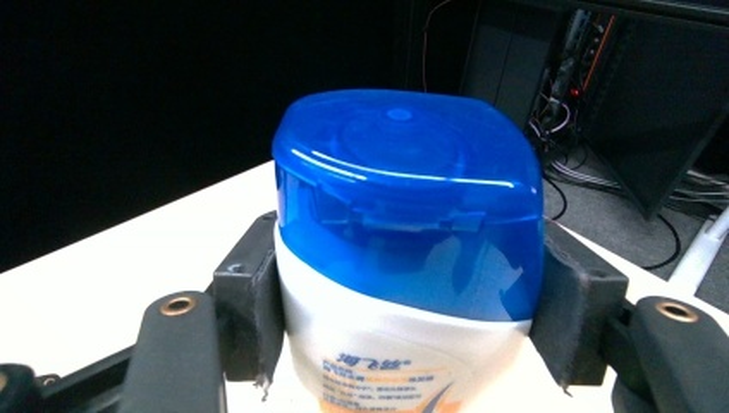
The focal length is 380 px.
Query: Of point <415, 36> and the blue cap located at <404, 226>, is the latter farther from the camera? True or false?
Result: False.
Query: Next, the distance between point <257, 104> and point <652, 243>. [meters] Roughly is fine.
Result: 1.40 meters.
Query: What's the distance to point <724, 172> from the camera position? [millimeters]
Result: 1607 millimeters.
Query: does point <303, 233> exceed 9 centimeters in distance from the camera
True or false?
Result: False.
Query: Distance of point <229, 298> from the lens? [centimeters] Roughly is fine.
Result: 7 centimeters.
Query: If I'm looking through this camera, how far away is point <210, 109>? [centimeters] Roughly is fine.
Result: 83 centimeters.
